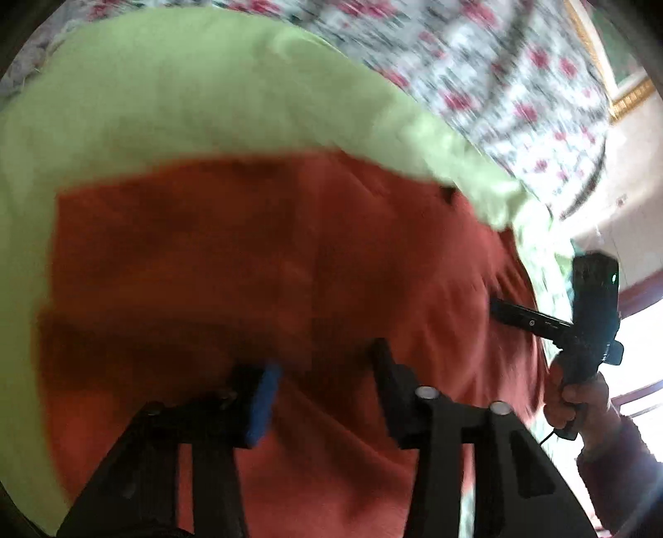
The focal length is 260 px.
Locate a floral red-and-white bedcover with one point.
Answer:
(498,82)

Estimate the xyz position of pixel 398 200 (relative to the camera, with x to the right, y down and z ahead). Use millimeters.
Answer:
(56, -61, 188)

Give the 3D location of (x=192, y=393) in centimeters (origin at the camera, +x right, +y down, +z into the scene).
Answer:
(-5.8, 4.9, 9.0)

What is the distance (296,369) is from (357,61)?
0.928ft

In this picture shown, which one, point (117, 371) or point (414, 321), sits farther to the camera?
point (414, 321)

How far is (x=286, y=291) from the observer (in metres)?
0.12

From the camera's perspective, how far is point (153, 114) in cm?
11.2

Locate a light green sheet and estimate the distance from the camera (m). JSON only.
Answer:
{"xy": [175, 94], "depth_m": 0.119}

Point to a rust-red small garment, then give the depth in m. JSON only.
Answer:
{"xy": [257, 264], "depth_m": 0.119}

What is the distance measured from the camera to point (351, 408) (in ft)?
0.39

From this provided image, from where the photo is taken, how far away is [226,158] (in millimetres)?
132

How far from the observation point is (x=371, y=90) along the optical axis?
198 millimetres

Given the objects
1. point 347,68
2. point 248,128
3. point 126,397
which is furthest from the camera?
point 347,68

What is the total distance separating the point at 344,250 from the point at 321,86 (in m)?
0.15

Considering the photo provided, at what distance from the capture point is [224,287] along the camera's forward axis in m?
0.11

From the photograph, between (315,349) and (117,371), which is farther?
(315,349)

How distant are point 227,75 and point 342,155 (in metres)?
0.12

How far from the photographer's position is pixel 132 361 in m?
0.08

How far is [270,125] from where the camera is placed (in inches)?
6.09

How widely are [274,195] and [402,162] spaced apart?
0.14 metres
